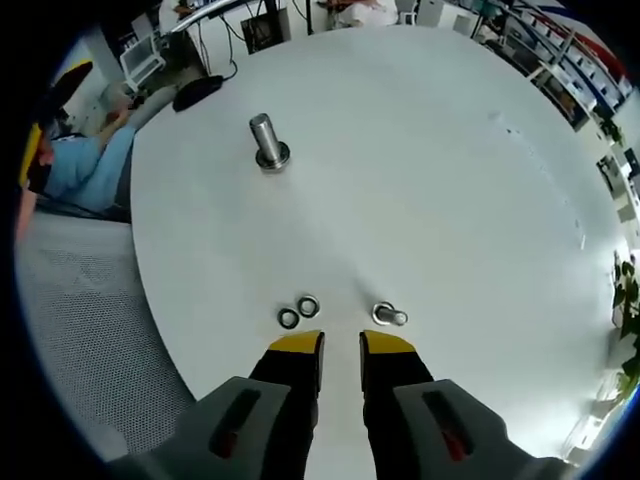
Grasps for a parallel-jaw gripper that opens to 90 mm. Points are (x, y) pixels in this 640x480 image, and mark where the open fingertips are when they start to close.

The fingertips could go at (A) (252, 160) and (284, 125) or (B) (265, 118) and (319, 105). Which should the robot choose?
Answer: A

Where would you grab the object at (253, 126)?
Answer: [[254, 166], [279, 120]]

